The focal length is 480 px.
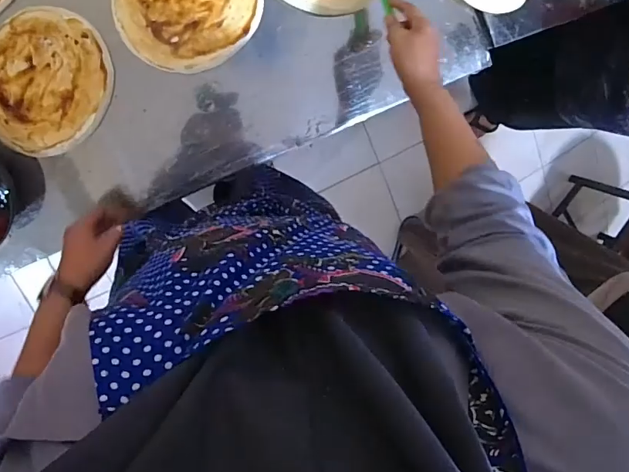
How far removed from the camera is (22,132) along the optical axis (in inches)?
21.11

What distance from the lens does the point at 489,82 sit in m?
1.464

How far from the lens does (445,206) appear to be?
1.506 ft

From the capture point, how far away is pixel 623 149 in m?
1.704

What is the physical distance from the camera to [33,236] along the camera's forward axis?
2.062 ft

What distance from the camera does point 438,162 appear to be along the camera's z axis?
50.2 centimetres

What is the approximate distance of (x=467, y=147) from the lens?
1.602 ft

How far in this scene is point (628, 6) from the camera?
722 millimetres

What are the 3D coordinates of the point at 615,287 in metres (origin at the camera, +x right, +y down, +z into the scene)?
(0.573, 0.115, 0.767)

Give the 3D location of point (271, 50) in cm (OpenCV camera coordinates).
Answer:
(-15.3, -67.5, 163.8)

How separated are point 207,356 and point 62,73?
0.500m

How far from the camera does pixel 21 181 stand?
0.591 metres

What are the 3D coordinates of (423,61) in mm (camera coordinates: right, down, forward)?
(126, -193, 500)
